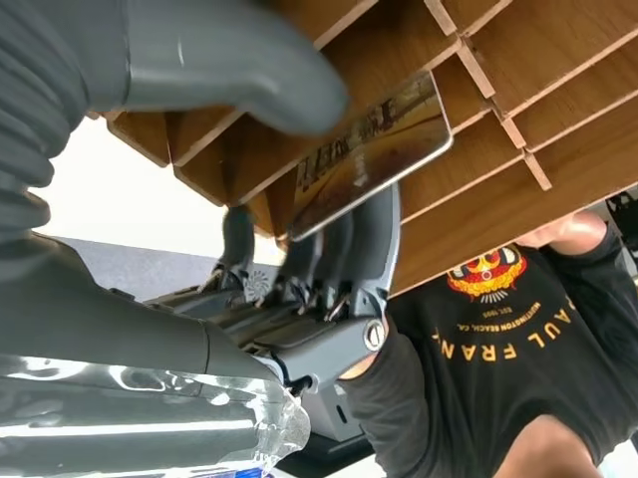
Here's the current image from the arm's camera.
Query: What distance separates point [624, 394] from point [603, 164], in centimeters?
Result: approx. 52.5 centimeters
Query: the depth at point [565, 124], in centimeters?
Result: approx. 12.0 centimeters
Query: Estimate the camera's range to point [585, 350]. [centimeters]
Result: approx. 52.7 centimeters
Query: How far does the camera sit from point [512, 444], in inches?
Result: approx. 19.2 inches
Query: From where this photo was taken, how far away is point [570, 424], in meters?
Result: approx. 0.486 meters
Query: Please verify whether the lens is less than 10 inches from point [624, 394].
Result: no
